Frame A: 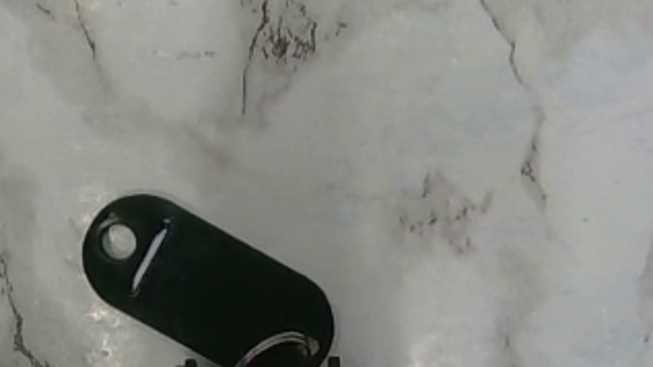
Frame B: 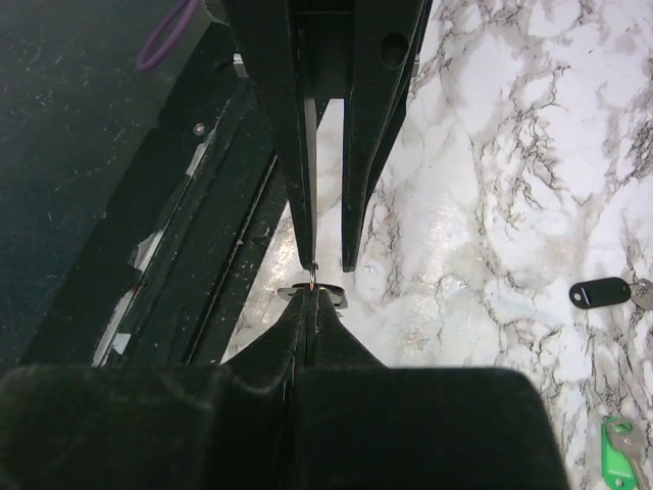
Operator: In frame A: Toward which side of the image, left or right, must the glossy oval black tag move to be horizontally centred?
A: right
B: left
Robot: A
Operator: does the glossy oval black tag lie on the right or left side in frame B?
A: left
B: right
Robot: B
